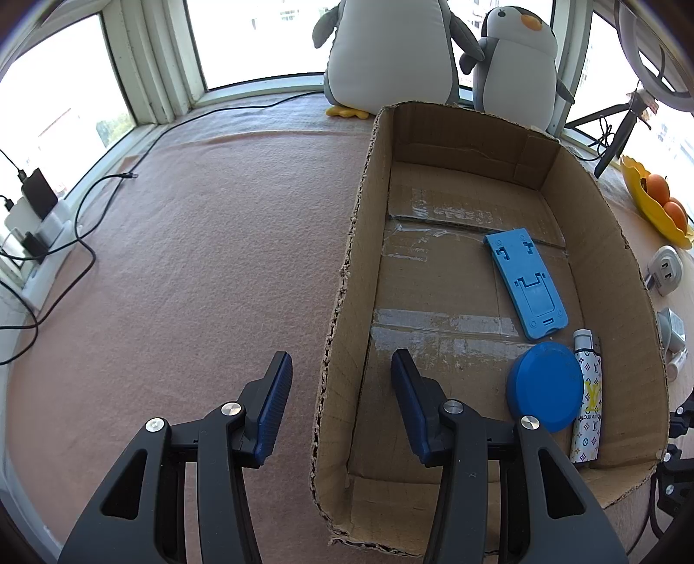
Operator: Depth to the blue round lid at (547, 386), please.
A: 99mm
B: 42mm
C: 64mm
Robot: A
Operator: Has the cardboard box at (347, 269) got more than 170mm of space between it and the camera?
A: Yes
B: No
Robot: B
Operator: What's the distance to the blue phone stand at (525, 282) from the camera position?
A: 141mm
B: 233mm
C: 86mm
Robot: A
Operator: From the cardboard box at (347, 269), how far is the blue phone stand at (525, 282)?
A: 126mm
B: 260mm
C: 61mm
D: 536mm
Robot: A
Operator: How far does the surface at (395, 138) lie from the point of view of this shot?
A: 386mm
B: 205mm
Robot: B
